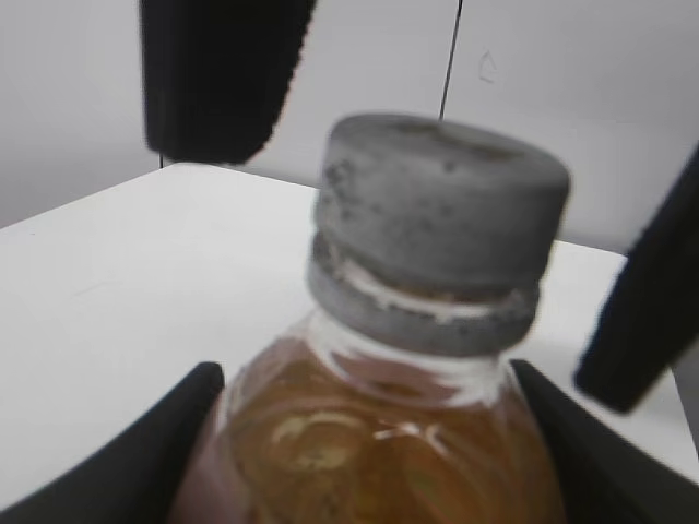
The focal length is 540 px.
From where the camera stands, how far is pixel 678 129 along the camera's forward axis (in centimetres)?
52.1

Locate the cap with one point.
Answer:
[436, 229]

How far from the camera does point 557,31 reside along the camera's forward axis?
1.726 feet

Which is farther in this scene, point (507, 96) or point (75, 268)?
point (507, 96)

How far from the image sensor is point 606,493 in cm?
7.2

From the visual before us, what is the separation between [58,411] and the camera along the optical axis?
0.972 ft

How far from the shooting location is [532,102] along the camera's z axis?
1.830 ft

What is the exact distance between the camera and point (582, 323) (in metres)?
0.434

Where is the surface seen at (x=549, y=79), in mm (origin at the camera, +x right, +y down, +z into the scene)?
(202, -166, 544)

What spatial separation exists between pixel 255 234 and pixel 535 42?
13.28 inches

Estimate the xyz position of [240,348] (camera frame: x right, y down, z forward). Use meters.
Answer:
(-0.073, 0.071, 0.363)

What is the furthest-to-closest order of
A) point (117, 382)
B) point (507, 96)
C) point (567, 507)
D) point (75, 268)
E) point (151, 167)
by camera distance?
point (151, 167) > point (507, 96) > point (75, 268) > point (117, 382) > point (567, 507)

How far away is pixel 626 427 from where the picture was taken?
33.1 cm

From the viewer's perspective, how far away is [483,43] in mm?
554

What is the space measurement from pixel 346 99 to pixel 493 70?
16.6 centimetres

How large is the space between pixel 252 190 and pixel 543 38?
13.93 inches

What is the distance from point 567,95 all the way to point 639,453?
1.724 ft

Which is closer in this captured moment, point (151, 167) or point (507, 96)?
point (507, 96)
